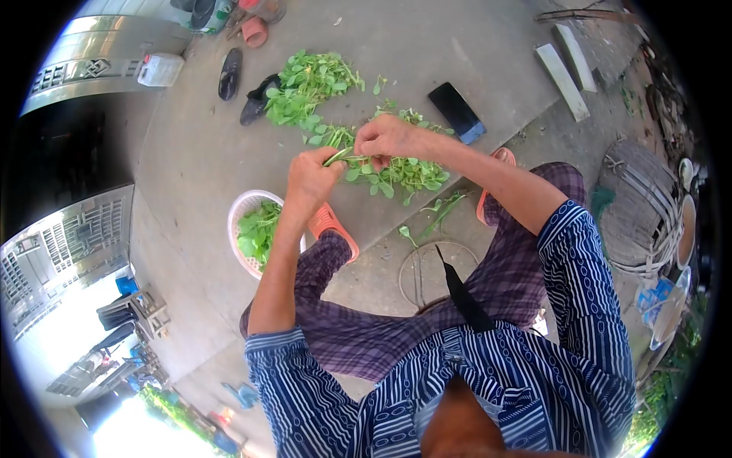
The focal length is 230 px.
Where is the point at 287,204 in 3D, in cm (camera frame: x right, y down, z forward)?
(-8.4, -3.9, 27.5)

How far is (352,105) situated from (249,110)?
338mm

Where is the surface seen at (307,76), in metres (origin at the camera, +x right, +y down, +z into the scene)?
(-0.129, -0.418, 0.498)

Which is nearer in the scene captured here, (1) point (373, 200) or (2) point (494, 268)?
(2) point (494, 268)

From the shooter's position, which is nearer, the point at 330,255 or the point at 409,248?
the point at 330,255

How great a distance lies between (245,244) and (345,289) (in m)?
0.381

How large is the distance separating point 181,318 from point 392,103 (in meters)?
1.722

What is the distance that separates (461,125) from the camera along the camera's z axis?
495 mm

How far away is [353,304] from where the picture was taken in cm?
84.1

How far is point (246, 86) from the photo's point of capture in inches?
24.96

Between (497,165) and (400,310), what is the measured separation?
2.206 feet

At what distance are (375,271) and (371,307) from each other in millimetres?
155

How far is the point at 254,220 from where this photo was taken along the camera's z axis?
0.644 m

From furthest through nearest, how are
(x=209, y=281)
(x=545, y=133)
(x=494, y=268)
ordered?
(x=209, y=281), (x=545, y=133), (x=494, y=268)

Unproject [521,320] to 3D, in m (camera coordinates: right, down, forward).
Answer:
(0.293, 0.149, 0.322)

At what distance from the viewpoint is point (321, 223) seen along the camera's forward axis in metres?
0.646

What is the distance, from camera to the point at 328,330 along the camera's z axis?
36.3cm

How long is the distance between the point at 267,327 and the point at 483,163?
32.9 cm

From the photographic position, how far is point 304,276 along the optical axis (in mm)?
460

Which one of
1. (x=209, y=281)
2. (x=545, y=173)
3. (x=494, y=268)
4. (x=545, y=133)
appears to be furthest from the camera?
(x=209, y=281)

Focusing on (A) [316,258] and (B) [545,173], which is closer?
(B) [545,173]

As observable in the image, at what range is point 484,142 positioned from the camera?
1.607ft

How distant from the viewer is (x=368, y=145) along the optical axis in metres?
0.286
